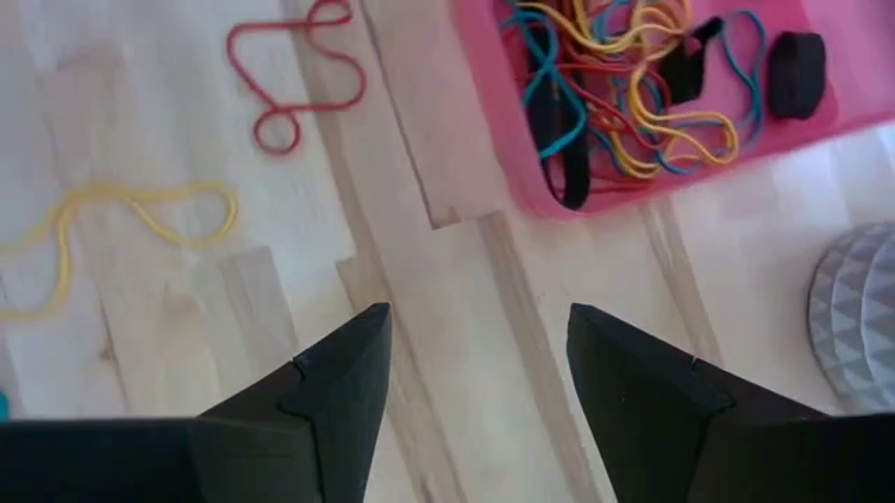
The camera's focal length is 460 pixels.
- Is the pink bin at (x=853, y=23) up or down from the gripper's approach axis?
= up
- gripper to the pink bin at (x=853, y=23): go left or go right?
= right
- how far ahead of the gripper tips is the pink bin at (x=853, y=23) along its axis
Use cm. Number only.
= 24.5
